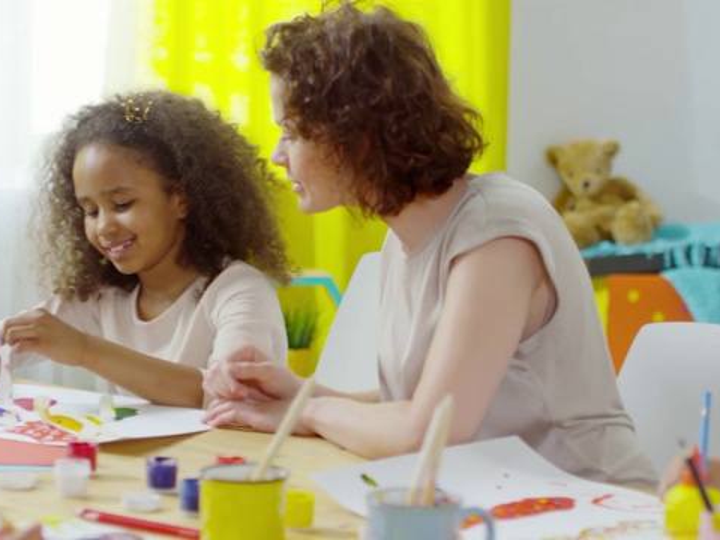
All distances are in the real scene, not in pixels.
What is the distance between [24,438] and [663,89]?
2.75 metres

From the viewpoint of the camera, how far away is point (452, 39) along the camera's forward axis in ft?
10.5

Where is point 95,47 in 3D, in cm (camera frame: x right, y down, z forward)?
(-58, -49, 272)

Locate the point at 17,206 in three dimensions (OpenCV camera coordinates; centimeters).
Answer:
(-72, -13, 262)

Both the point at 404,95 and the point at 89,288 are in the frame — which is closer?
the point at 404,95

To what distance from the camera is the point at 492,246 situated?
4.24 feet

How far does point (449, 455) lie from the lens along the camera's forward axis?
115 centimetres

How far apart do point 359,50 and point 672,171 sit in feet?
8.03

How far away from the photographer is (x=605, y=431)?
1347mm

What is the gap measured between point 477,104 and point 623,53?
0.59 metres

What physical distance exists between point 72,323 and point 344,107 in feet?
2.53

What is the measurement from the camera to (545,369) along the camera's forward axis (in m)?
1.36

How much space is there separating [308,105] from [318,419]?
344mm

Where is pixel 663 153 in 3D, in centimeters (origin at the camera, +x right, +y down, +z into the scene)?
(89, -34, 362)

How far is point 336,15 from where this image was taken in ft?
4.52

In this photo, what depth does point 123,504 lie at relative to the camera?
104 centimetres

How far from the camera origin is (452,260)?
1.32 meters

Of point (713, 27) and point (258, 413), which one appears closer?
point (258, 413)

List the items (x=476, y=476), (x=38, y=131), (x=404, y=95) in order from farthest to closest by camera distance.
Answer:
(x=38, y=131) → (x=404, y=95) → (x=476, y=476)

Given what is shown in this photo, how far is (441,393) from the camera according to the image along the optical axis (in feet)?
3.97

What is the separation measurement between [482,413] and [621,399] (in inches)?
14.7

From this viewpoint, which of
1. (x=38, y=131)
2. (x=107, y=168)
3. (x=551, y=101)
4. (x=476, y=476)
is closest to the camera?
(x=476, y=476)

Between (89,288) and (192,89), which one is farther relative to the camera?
(192,89)
